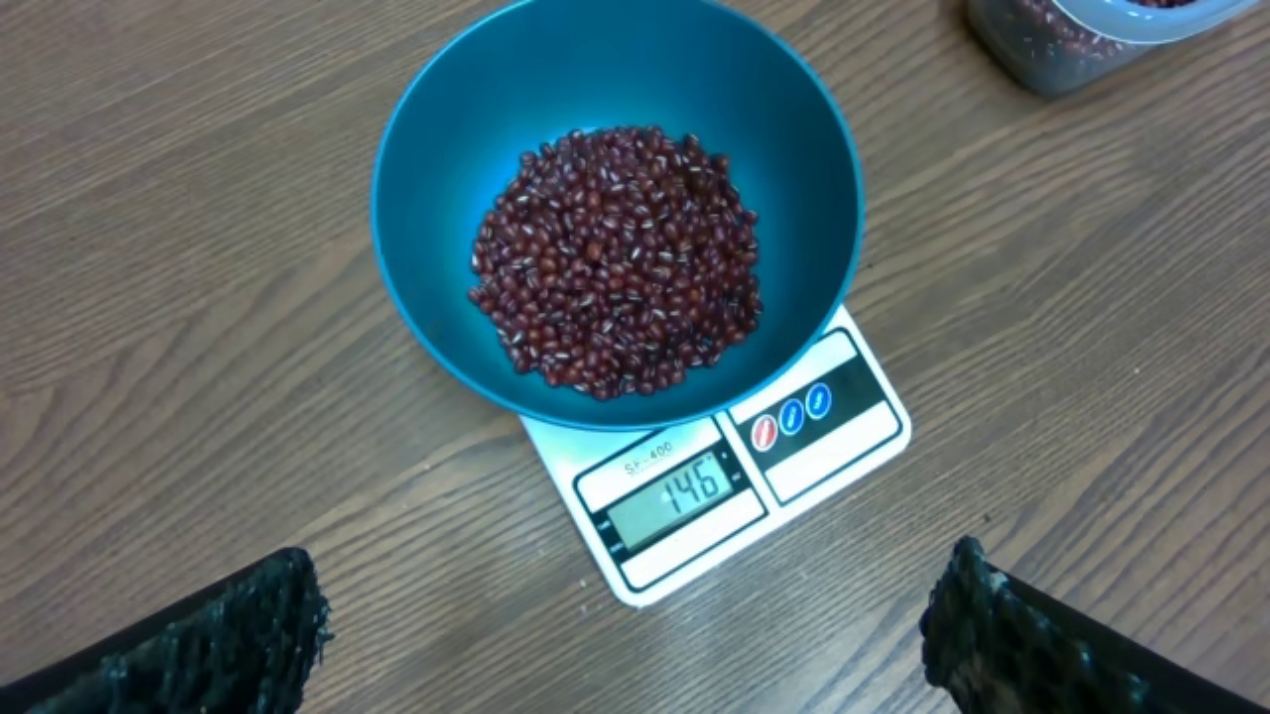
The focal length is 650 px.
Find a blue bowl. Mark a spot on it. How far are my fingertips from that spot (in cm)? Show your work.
Where the fingertips would meet: at (629, 587), depth ~ 9.5 cm
Blue bowl: at (562, 66), depth ~ 26.6 cm
Forward = object depth - fingertip depth = 26.6 - 9.5 = 17.1 cm
Right of the fingertips ~ -3.0 cm
Down from the fingertips ~ -15.5 cm
Distance = sqrt(forward**2 + right**2 + down**2) = sqrt(17.1**2 + (-3.0)**2 + (-15.5)**2) = 23.3 cm
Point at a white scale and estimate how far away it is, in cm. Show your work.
Pixel: (677, 492)
Edges: (574, 517), (875, 361)
Apparent size = sqrt((875 - 574)**2 + (517 - 361)**2) = 339 px
Physical size ~ 15.2 cm
Distance = focal length * physical size / apparent size = 650 * 15.2 / 339 = 29.1 cm
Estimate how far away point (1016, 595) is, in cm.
7.9
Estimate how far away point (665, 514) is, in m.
0.276
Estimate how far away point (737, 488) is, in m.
0.280
